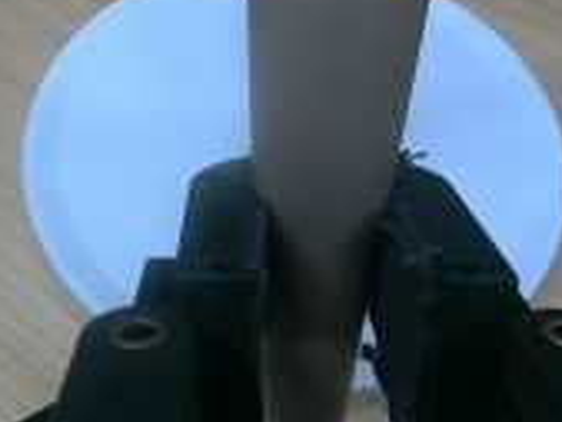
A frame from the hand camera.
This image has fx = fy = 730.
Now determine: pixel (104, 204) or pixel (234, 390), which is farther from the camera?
pixel (104, 204)
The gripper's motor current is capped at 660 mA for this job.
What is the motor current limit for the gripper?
660 mA
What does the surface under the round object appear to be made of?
Wood, or a wood-look material
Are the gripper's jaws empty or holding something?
Holding something
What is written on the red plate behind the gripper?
The round plate-like object is white or pale blue, not red, and no writing can be seen on it.
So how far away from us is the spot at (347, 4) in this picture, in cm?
6.8cm
